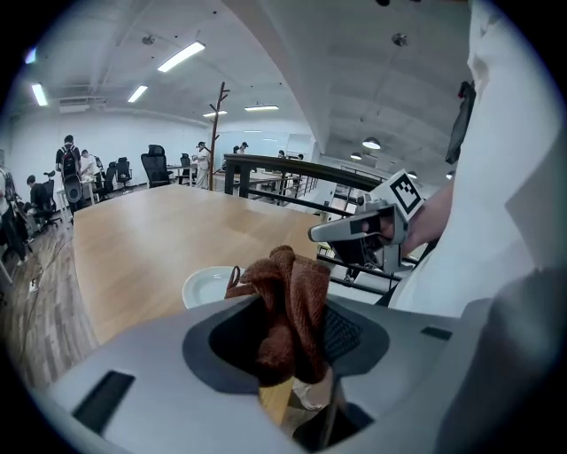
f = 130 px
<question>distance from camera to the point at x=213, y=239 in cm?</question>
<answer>34.0</answer>
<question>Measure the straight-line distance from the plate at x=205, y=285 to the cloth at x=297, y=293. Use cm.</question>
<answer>20.2</answer>
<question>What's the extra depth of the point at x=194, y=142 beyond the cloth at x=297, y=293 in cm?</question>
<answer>444.6</answer>
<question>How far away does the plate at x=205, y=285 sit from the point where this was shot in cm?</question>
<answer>20.5</answer>
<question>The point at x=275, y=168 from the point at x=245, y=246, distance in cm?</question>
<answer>52.3</answer>
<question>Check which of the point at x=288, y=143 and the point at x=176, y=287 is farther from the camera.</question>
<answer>point at x=288, y=143</answer>
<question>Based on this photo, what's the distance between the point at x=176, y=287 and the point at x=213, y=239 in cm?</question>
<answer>16.8</answer>
